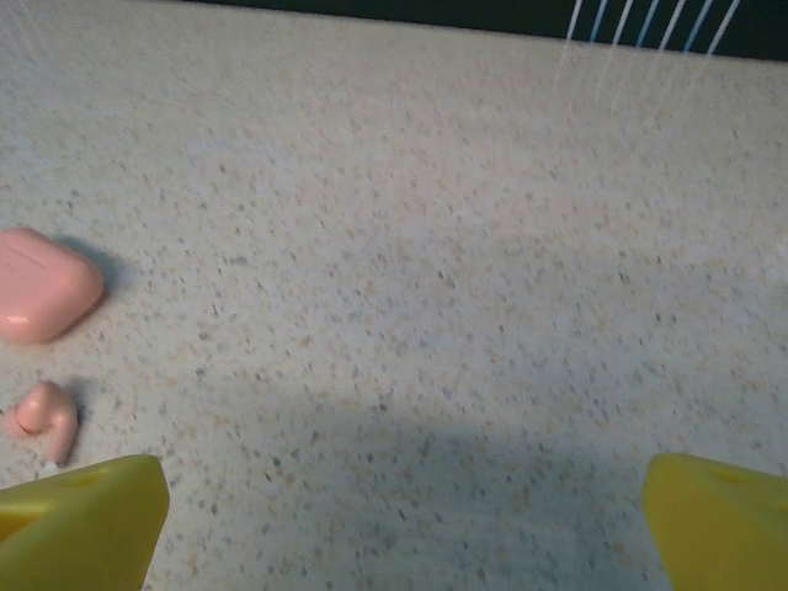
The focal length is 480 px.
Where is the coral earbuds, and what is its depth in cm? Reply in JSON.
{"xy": [47, 419], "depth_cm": 16.9}
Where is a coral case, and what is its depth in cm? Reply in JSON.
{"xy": [43, 283], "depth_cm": 19.3}
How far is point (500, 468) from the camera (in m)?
0.172
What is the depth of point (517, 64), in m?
0.362
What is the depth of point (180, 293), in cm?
21.7
